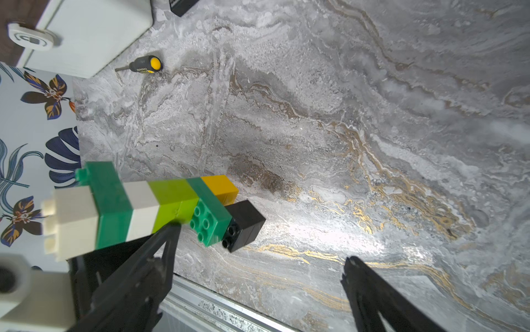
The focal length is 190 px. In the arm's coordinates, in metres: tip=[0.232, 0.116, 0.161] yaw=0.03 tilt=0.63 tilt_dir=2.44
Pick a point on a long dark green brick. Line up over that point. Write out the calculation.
Long dark green brick: at (112, 206)
Spot straight below the gripper: (317, 199)
Gap right in the picture ≈ -0.108 m
Gap up in the picture ≈ 0.018 m (as if seen from straight overhead; perspective puts the point's pixel below the landing spot)
Picture right, in the arm's axes = (cos(yaw), sin(yaw)) = (cos(0.03), sin(0.03)) = (1.000, 0.030)
Picture up, in the arm's axes = (-sin(yaw), cos(yaw)) = (-0.030, 1.000)
Move = gap right × picture right + gap up × picture up = -0.108 × (1.000, 0.030) + 0.018 × (-0.030, 1.000) = (-0.109, 0.015) m
Target = tip + move = (0.232, 0.116) + (-0.109, 0.015) = (0.123, 0.131) m
Length of the move = √((-0.109)² + 0.015²) = 0.110 m
Lined up before the move (within 0.02 m)? 0.110 ≥ 0.02, so no
